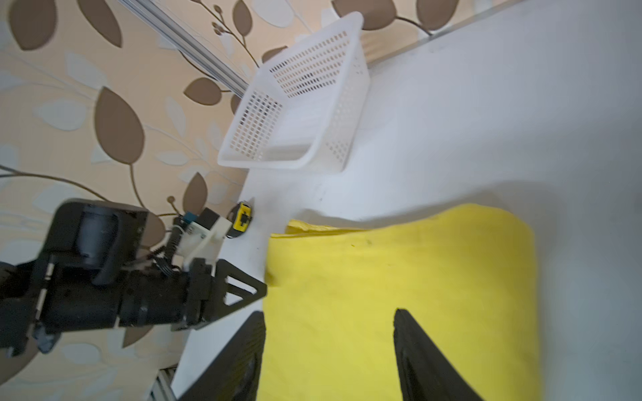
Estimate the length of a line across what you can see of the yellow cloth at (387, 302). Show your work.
Physical span ≈ 36.1 cm
Edges: (263, 302), (536, 302)
Apparent span = 536 - 263 = 273 px
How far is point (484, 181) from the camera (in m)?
0.26
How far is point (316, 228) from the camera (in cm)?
36.3
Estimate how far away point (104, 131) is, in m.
0.48
